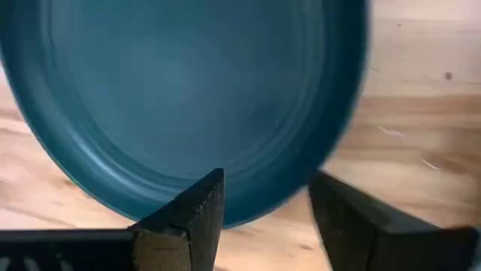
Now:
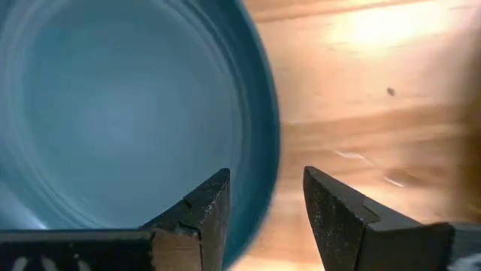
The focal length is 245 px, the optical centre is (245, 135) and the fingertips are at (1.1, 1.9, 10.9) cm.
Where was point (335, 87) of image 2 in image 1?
[394, 65]
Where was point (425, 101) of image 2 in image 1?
[480, 90]
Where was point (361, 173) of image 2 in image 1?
[399, 151]
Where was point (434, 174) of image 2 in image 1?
[472, 161]
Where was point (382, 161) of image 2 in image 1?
[423, 143]
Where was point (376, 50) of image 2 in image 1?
[445, 32]
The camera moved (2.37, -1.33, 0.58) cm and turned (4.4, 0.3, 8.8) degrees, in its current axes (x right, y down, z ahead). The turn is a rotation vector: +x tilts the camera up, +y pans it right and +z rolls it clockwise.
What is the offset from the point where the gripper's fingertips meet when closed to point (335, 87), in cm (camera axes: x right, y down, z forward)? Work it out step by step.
Same point in image 1: (394, 65)
Lens distortion: small
With the camera's turn undone = (394, 65) rotated by (-4.4, -0.3, -8.8) degrees = (378, 64)
Parallax in x = 378 - 335 = 43 px
Pixels from centre = 378 - 245 = 133 px
Depth = (focal length * move right - pixels from centre * move ahead) / parallax = (245 * 2.37 - 133 * 0.58) / 43 = (580.65 - 77.14) / 43 = 503.51 / 43 = 11.7 cm
Right of the camera = (x - centre x) * depth / focal length = (335 - 245) * 11.7 / 245 = 4.3 cm
Down from the camera = (y - centre y) * depth / focal length = (87 - 135) * 11.7 / 245 = -2.3 cm
From the fingertips = (right, down, depth) - fingertips = (4.3, -2.3, 11.7) - (1.1, 1.9, 10.9) = (3.2, -4.2, 0.8) cm
If I closed now, would that point be between the fingertips? no
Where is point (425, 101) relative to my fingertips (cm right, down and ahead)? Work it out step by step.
Same point in image 1: (480, 90)
Lens distortion: small
With the camera's turn undone = (480, 90) rotated by (-4.4, -0.3, -8.8) degrees = (466, 75)
Parallax in x = 466 - 425 = 41 px
Pixels from centre = 466 - 245 = 221 px
Depth = (focal length * move right - pixels from centre * move ahead) / parallax = (245 * 2.37 - 221 * 0.58) / 41 = (580.65 - 128.18) / 41 = 452.47 / 41 = 11.0 cm
Right of the camera = (x - centre x) * depth / focal length = (425 - 245) * 11.0 / 245 = 8.1 cm
Down from the camera = (y - centre y) * depth / focal length = (101 - 135) * 11.0 / 245 = -1.5 cm
From the fingertips = (right, down, depth) - fingertips = (8.1, -1.5, 11.0) - (1.1, 1.9, 10.9) = (7.0, -3.4, 0.1) cm
If I closed now, would that point be between the fingertips? no
